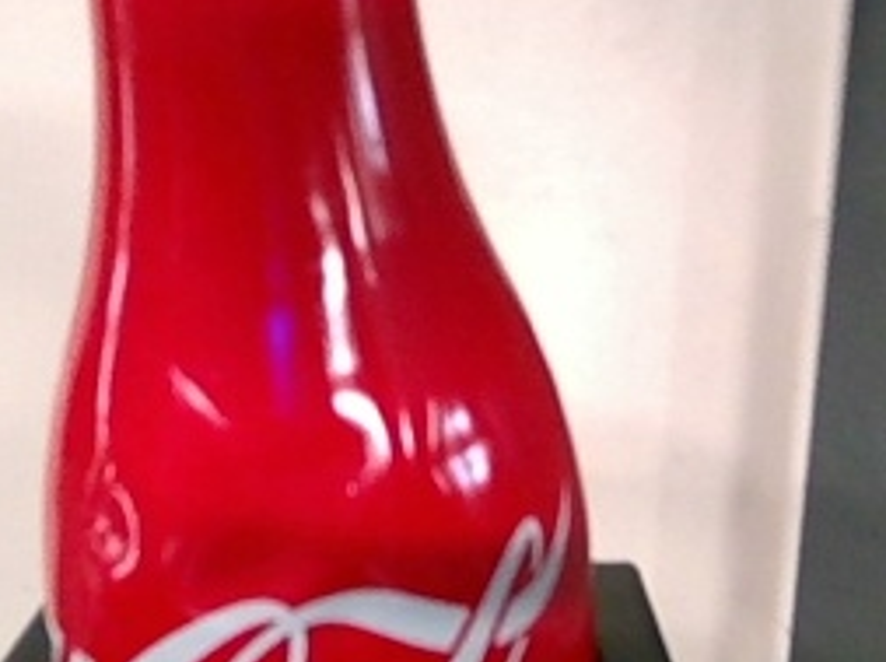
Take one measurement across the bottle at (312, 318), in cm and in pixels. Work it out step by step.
Actual span ≈ 3.7 cm
Edges: (78, 318), (523, 318)
Span in pixels = 523 - 78 = 445 px
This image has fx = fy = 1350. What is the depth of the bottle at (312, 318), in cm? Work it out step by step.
Depth = focal length * actual span / span in pixels = 1350 * 3.7 / 445 = 11.2 cm
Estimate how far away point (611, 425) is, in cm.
24.6
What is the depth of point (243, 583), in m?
0.106
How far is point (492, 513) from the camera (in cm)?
10.9
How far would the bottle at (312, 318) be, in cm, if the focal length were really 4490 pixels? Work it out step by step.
Depth = focal length * actual span / span in pixels = 4490 * 3.7 / 445 = 37.3 cm
